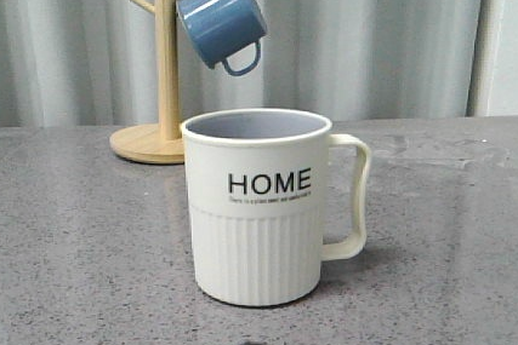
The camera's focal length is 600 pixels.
For a two-finger grasp, how wide is the cup at (257,208)? Give it in millimetres.
Around 105 mm, I'd say.
Looking at this photo, what's the depth of the blue mug at (220,24)? Give it in millimetres.
I'd estimate 569 mm.
Checking: how far is the cup at (257,208) from the wooden mug tree at (165,64)? Give it in millimetres.
Just about 352 mm.
